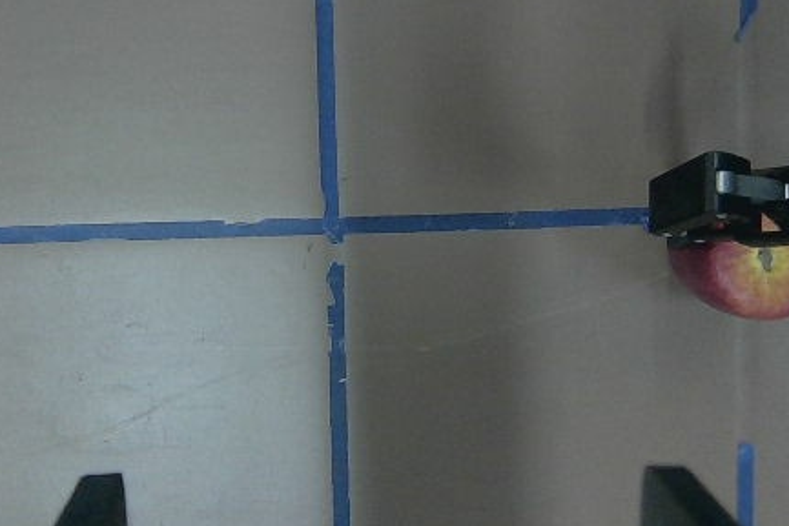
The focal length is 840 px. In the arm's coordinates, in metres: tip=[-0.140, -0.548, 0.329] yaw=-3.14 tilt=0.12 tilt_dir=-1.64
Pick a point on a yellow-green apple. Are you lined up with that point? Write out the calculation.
Yellow-green apple: pixel (742, 281)
Going straight down, the gripper lands at: (334, 285)
Offset right in the image ≈ 0.205 m
Offset up in the image ≈ 0.006 m
Image right, in the arm's axes = (cos(yaw), sin(yaw)) = (cos(-3.14), sin(-3.14)) = (-1.000, -0.002)
Image up, in the arm's axes = (-sin(yaw), cos(yaw)) = (0.002, -1.000)
Move = offset right · image right + offset up · image up = 0.205 · (-1.000, -0.002) + 0.006 · (0.002, -1.000) = (-0.205, -0.006) m
Goal = tip + move = (-0.140, -0.548) + (-0.205, -0.006) = (-0.345, -0.554) m
Length of the move = √((-0.205)² + (-0.006)²) = 0.205 m
Lined up (within 0.02 m)? 0.205 ≥ 0.02, so no
